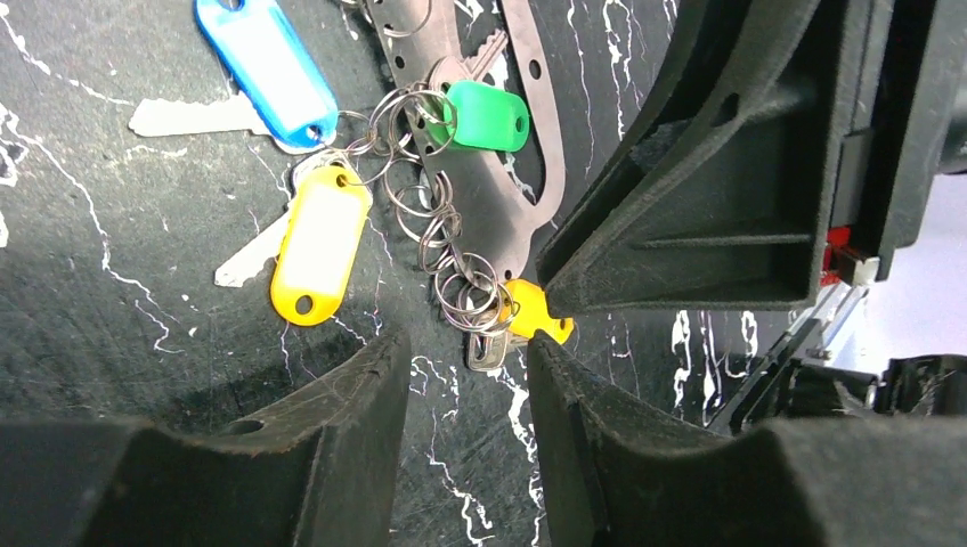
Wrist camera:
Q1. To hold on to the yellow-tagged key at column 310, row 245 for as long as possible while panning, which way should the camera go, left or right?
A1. left

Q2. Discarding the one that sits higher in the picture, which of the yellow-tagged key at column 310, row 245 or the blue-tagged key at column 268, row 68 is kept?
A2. the yellow-tagged key

